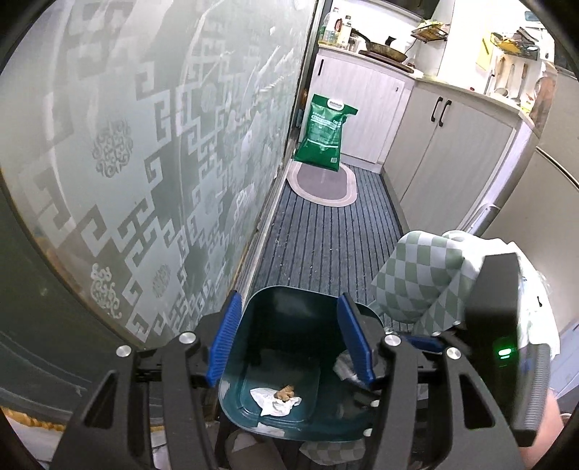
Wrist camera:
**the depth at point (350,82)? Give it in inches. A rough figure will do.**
39 in from the camera.

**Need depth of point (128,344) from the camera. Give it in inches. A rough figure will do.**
It's roughly 4 in from the lens.

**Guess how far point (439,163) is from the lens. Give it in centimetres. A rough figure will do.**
Point (439,163) sits about 69 cm away.

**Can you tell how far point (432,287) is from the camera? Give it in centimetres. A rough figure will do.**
Its depth is about 27 cm.

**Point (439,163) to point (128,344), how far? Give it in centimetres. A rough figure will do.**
Straight line: 100 cm.

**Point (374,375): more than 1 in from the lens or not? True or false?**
True

